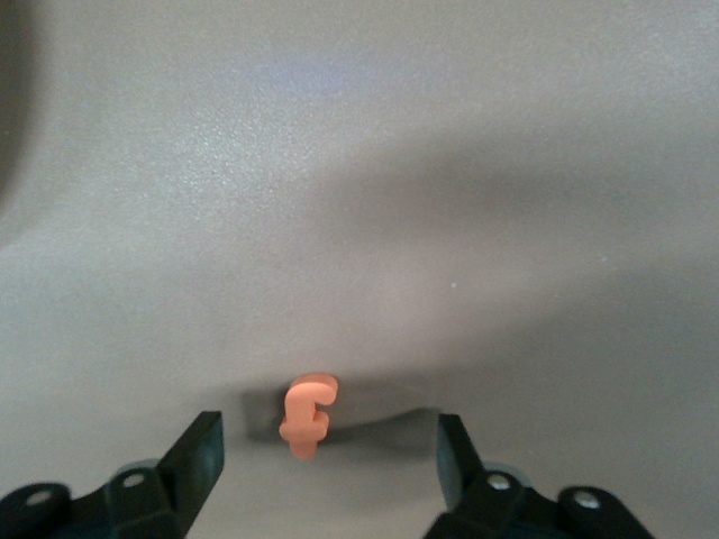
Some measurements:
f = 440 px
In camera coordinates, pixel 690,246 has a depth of 136 mm.
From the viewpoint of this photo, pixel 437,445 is 152 mm away.
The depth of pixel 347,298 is 150 mm.
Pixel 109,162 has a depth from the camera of 147 mm.
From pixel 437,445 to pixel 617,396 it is 64 mm.
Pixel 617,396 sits 149 mm from the camera.
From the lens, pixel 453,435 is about 133 mm away.
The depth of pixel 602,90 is 129 mm.
